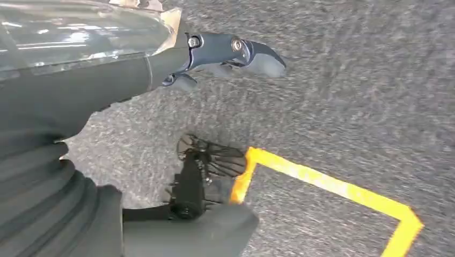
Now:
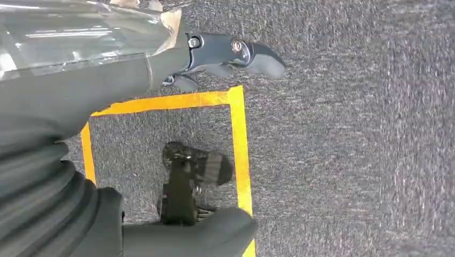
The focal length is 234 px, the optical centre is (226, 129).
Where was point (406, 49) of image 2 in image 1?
out of view
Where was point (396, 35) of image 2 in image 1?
out of view
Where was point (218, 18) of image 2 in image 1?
out of view
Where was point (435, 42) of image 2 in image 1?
out of view
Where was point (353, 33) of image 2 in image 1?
out of view
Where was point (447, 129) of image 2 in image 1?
out of view
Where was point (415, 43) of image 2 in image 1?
out of view
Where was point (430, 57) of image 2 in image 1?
out of view
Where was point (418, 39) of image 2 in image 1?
out of view
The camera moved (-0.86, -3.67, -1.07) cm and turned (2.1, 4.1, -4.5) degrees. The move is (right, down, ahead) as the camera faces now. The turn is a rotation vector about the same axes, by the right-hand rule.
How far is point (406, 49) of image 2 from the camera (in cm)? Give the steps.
Same point in image 1: out of view, so can't triangulate
Estimated depth ≈ 31.8 cm
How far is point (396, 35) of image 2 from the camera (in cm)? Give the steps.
Same point in image 1: out of view, so can't triangulate
Estimated depth ≈ 31.9 cm
